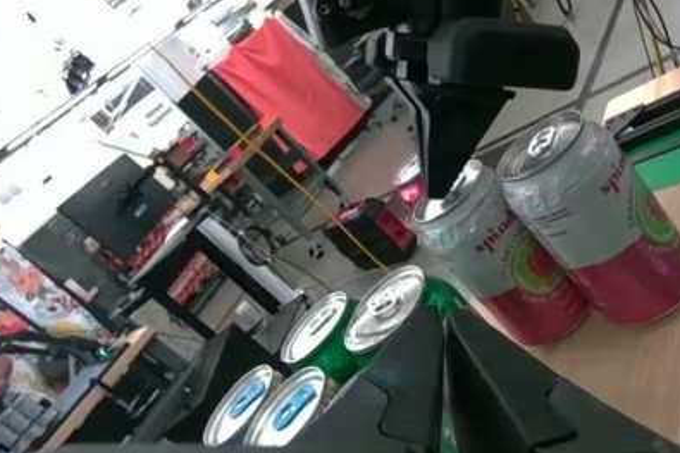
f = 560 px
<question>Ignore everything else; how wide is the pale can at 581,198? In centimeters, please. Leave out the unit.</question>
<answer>5.9</answer>
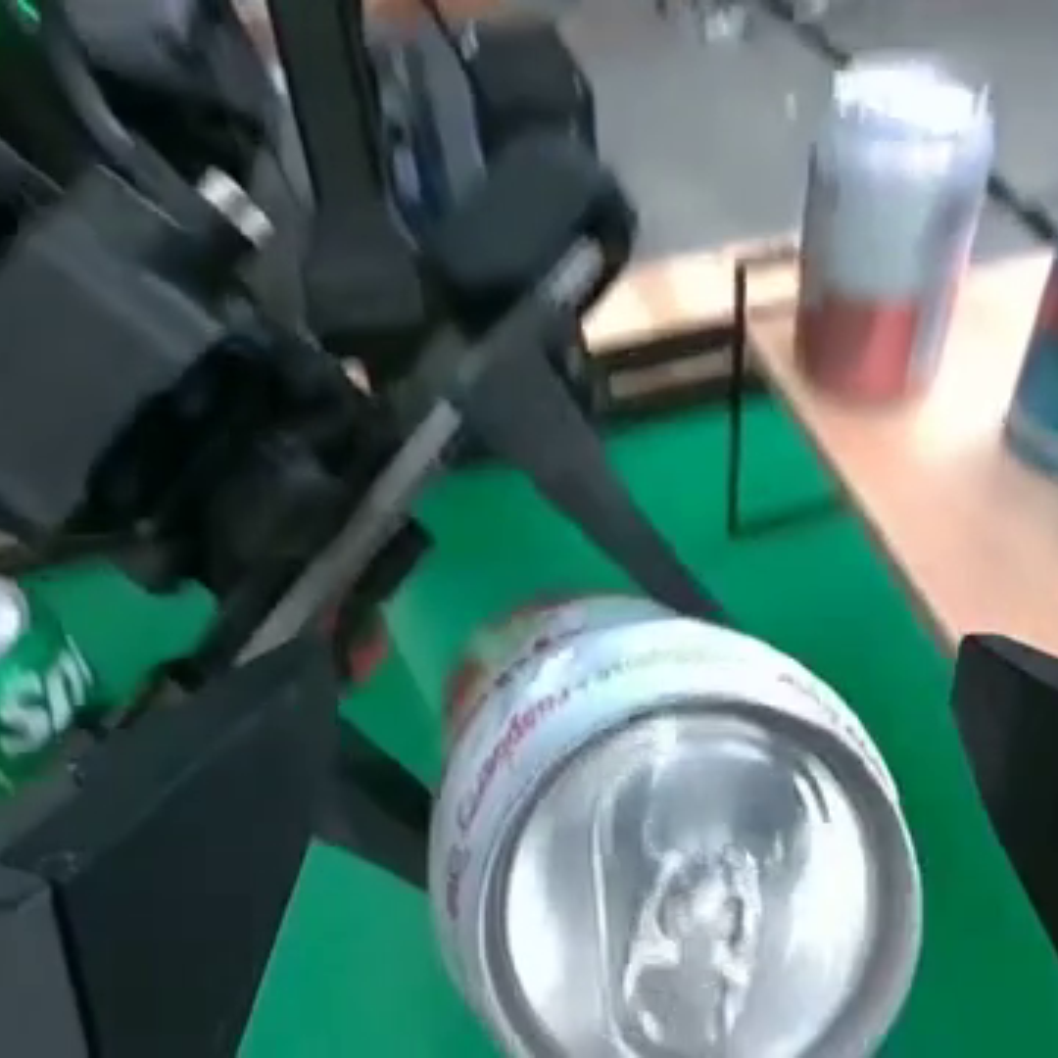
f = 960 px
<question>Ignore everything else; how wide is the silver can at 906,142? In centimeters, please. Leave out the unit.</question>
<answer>6.2</answer>
